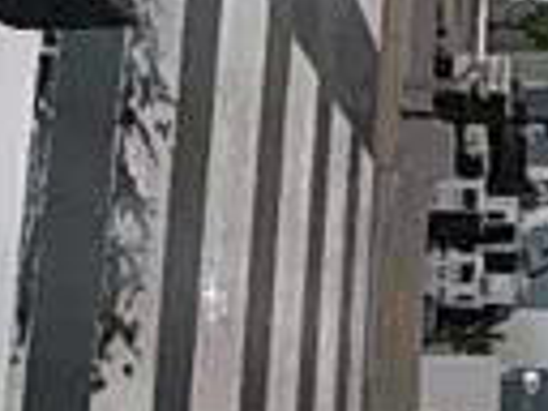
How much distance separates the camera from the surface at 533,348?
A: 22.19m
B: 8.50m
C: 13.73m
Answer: C
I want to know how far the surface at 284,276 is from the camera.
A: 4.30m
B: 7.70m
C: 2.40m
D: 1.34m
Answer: A
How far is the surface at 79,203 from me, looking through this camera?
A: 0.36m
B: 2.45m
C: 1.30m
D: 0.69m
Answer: B
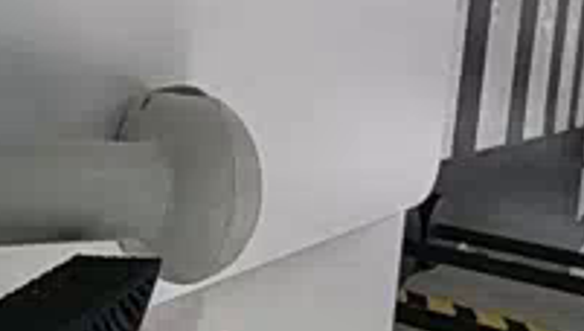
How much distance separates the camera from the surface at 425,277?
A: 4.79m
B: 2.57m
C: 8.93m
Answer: B
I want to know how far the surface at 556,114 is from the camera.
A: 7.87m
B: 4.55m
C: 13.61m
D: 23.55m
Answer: B
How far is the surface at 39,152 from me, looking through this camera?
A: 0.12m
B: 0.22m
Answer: B
